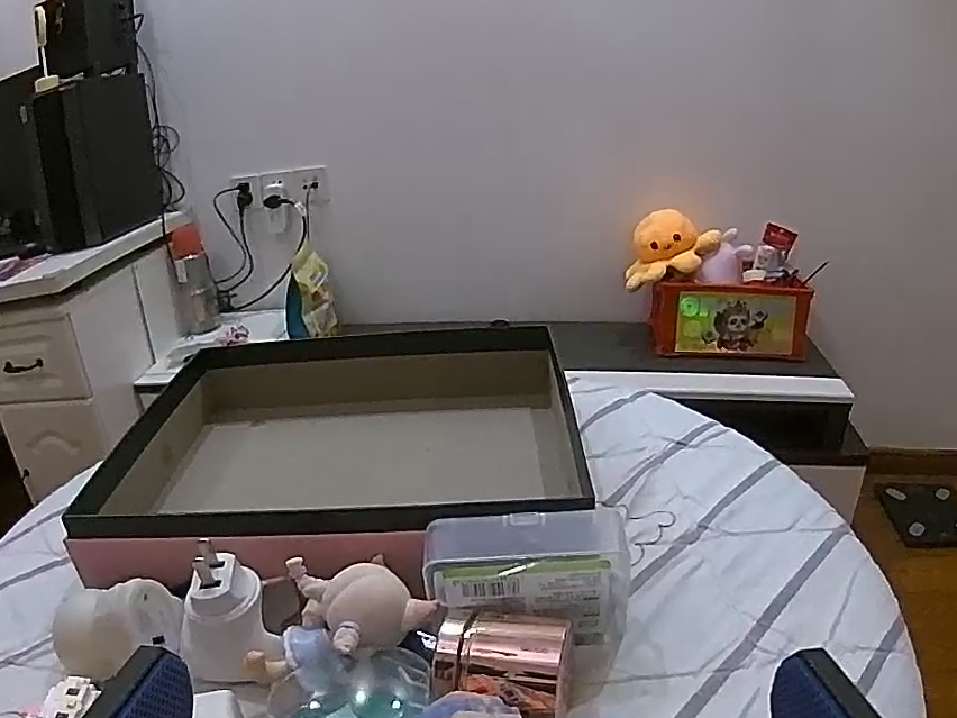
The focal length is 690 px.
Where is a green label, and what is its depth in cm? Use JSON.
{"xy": [531, 572], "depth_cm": 29.1}
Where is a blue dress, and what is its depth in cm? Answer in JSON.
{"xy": [342, 615], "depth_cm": 28.4}
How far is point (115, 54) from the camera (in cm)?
119.0
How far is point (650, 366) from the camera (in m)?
1.345
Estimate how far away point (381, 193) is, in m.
1.486
